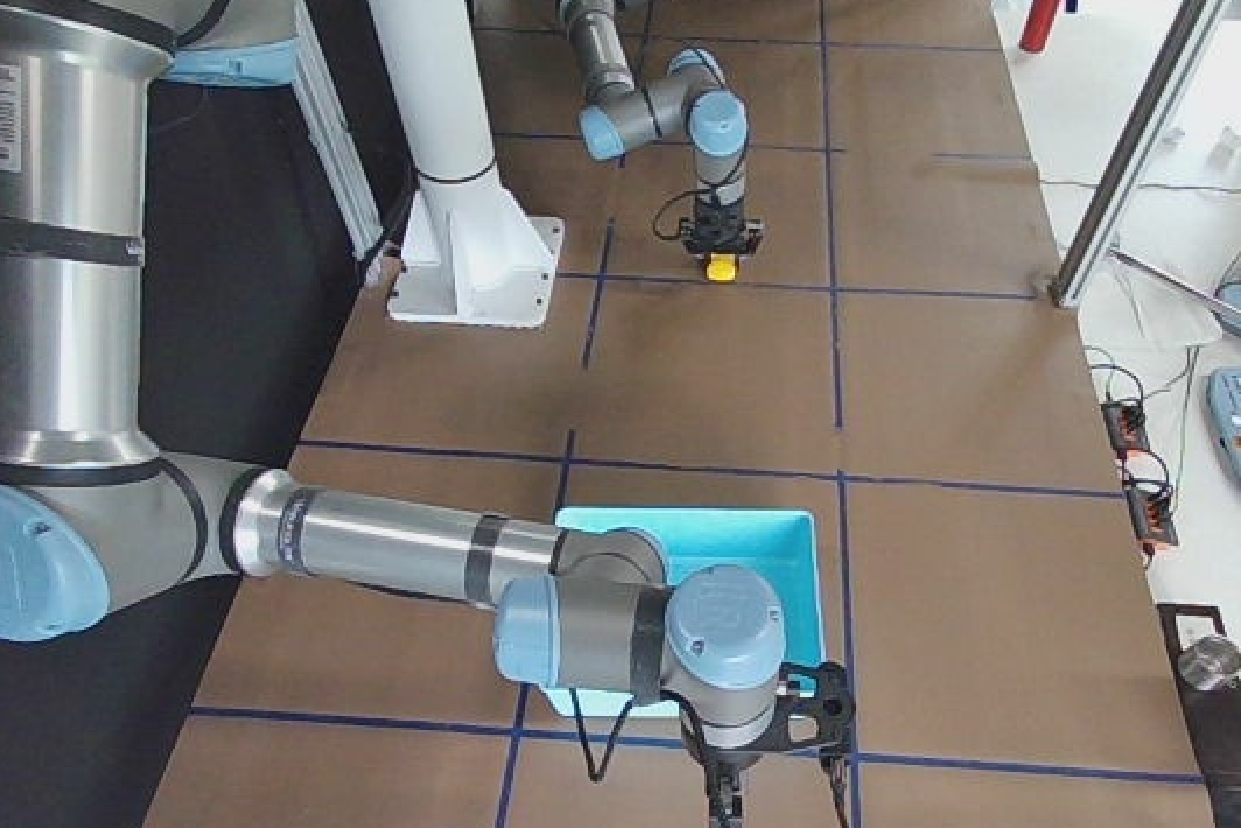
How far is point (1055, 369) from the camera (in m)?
1.357
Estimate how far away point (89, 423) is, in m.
0.592
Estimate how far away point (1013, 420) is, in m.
1.300
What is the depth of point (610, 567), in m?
0.632
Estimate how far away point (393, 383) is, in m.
1.346
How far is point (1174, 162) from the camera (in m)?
1.854
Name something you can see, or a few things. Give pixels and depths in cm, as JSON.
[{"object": "black box with metal cylinder", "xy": [1207, 658], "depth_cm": 108.6}, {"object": "red fire extinguisher", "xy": [1043, 10], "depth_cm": 204.4}, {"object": "aluminium frame post", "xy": [1183, 52], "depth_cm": 108.7}]
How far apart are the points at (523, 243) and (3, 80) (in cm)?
92.8
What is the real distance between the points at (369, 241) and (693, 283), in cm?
54.1
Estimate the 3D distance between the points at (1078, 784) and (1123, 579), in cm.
30.0
